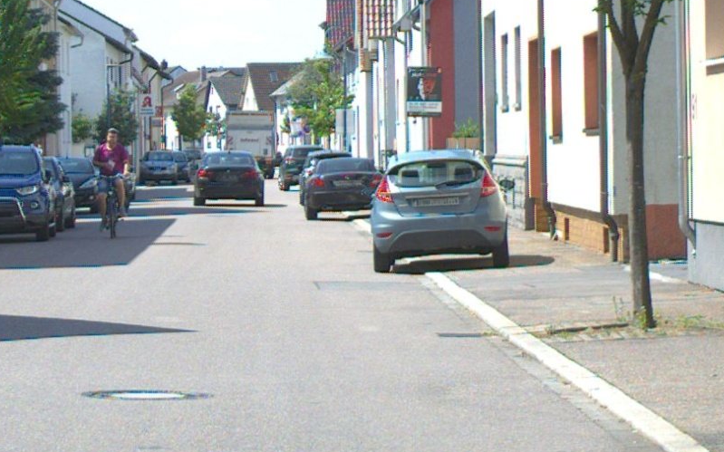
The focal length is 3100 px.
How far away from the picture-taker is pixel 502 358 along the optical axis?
75.6ft

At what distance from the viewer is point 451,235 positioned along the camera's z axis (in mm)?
37636

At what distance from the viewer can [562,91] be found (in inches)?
2000

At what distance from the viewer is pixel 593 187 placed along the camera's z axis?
44.0 metres

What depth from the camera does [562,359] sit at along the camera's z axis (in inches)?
879

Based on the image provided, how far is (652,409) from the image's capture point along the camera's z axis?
1777 centimetres

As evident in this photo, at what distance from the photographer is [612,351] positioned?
2270cm

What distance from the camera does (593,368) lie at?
2091cm

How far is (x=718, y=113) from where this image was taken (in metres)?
31.4
